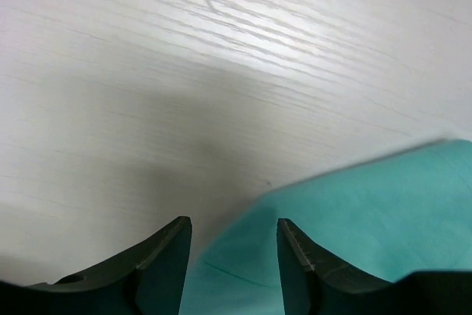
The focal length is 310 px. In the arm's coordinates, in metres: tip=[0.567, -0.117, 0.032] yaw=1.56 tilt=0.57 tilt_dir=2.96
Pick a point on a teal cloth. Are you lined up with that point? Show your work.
Teal cloth: pixel (399, 214)
Going straight down, the gripper lands at: (230, 210)
Gap right in the picture ≈ 0.093 m
Gap up in the picture ≈ -0.003 m
Picture right, in the arm's axes = (cos(yaw), sin(yaw)) = (cos(1.56), sin(1.56)) = (0.011, 1.000)
Picture up, in the arm's axes = (-sin(yaw), cos(yaw)) = (-1.000, 0.011)
Move = gap right × picture right + gap up × picture up = 0.093 × (0.011, 1.000) + (-0.003) × (-1.000, 0.011) = (0.004, 0.093) m
Goal = tip + move = (0.567, -0.117) + (0.004, 0.093) = (0.571, -0.024) m
Distance to move = √(0.004² + 0.093²) = 0.093 m
Lined up (within 0.02 m)? 0.093 ≥ 0.02, so no
